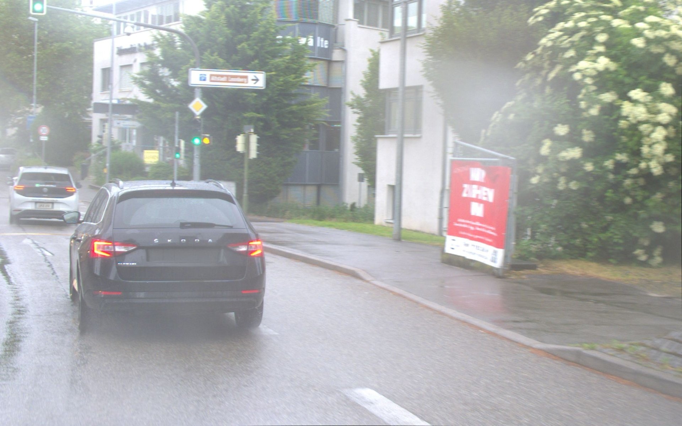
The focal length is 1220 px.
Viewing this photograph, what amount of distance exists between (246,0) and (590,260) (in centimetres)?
3701

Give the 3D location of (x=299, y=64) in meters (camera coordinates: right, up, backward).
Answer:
(-1.81, 6.60, -56.10)

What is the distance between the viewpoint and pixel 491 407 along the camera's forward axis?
8363 mm

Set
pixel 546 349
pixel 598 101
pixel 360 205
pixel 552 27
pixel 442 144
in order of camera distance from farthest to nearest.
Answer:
pixel 360 205 → pixel 442 144 → pixel 552 27 → pixel 598 101 → pixel 546 349

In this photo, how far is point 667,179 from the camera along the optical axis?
20509mm

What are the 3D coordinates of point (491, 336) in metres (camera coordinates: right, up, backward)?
(1.54, -1.28, -12.28)

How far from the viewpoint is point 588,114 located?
70.7 feet

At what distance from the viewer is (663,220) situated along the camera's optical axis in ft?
68.0

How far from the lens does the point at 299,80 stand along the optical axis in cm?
5484

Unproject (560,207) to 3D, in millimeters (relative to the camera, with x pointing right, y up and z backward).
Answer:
(3835, 15, -21059)

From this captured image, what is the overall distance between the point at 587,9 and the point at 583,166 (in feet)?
10.2

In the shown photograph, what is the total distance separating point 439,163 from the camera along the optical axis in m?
34.4

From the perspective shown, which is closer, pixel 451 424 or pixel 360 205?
pixel 451 424

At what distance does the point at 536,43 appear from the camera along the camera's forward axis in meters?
23.0

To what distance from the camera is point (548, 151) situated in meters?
21.0

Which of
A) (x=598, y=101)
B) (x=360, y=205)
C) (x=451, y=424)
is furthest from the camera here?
(x=360, y=205)

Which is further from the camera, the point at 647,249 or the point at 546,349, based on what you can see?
the point at 647,249

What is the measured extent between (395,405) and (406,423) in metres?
0.51

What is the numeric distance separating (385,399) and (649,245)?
1293 cm

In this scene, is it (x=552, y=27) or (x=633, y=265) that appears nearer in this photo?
(x=633, y=265)

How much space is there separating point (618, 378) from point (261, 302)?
323cm

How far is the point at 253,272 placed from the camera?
10735mm

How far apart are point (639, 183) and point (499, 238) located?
3.29 meters
